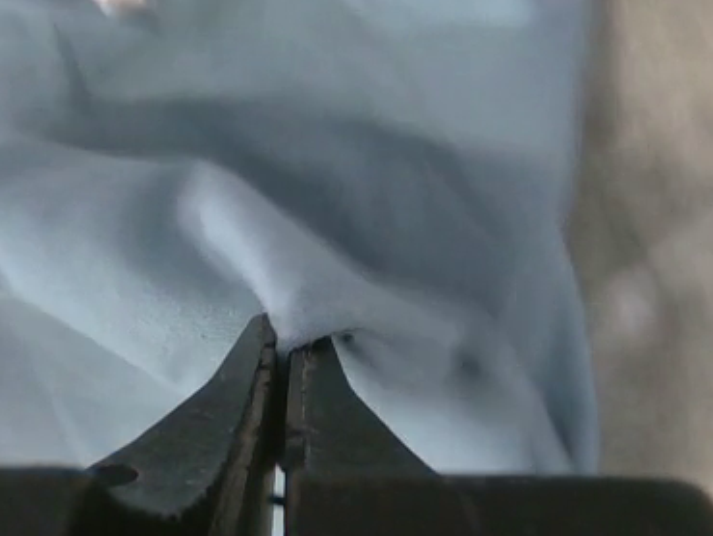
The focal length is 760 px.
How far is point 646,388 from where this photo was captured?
21.8 cm

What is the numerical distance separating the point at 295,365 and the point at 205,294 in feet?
0.294

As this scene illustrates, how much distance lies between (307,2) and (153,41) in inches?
2.65

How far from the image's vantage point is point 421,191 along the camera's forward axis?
0.755 ft

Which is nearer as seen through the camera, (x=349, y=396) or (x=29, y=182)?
(x=349, y=396)

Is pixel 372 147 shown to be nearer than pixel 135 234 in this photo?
No

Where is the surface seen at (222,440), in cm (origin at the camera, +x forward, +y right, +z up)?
(8.5, -1.5, -1.9)

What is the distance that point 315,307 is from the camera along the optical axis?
142 mm

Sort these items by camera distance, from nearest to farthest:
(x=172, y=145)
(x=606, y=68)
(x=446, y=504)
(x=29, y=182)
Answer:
(x=446, y=504) < (x=606, y=68) < (x=29, y=182) < (x=172, y=145)

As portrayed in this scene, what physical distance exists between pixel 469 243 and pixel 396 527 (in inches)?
7.68

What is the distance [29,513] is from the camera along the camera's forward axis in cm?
3.2

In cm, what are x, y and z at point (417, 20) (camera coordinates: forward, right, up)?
(21.7, 1.7, 7.1)

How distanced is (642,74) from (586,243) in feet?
0.157

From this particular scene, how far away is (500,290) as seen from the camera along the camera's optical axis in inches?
8.68

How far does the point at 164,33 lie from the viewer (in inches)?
10.37

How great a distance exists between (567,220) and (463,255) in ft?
0.102

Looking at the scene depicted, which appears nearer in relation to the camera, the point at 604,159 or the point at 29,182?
the point at 604,159

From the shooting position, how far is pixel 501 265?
22.0 centimetres

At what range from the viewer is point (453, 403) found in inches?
7.80

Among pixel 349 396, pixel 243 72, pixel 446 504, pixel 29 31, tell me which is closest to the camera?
pixel 446 504

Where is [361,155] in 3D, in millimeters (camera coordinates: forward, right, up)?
(238, 1, 35)

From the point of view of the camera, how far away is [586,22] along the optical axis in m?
0.194
